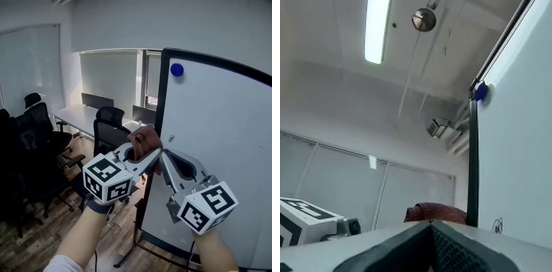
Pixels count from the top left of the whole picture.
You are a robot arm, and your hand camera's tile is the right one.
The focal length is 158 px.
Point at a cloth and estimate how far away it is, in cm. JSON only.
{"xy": [434, 213], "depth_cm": 14.6}
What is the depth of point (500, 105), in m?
0.158
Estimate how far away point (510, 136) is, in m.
0.131
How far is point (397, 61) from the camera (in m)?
2.471
